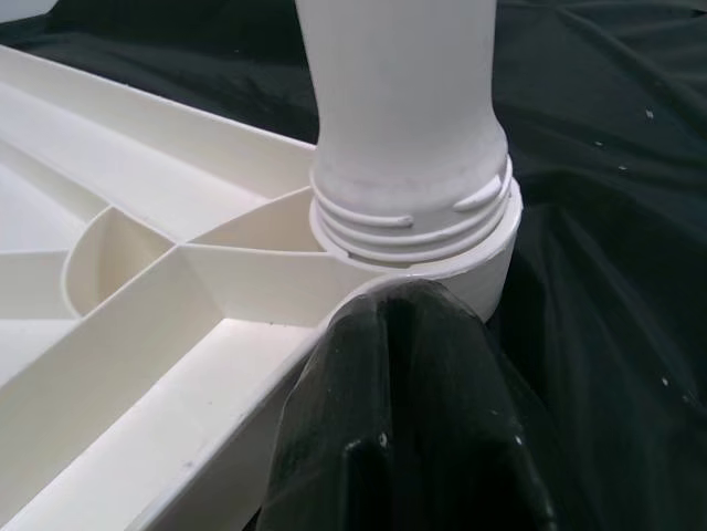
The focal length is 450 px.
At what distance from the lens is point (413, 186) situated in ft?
0.294

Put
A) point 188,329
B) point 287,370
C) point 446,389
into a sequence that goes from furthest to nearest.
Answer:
point 188,329 > point 287,370 > point 446,389

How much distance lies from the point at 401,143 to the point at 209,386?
92 millimetres

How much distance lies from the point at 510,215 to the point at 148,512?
0.301 feet

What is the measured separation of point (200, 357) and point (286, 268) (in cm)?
4.6

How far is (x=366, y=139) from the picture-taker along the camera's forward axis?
88mm

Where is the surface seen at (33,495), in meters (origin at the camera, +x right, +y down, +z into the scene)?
(-0.085, 0.063, 0.120)

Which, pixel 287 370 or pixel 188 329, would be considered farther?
pixel 188 329

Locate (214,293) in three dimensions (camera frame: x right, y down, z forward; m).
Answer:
(-0.043, 0.011, 0.141)

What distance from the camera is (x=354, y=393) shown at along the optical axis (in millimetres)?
60

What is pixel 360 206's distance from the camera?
3.79 inches

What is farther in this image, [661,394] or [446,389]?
[661,394]

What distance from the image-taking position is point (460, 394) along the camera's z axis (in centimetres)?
6.1

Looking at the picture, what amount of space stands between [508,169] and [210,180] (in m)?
0.135

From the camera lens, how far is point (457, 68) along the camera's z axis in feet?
0.269

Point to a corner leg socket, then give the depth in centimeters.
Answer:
(489, 281), 10.8 centimeters

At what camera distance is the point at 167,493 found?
0.067 meters

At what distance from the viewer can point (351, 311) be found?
7.9 cm
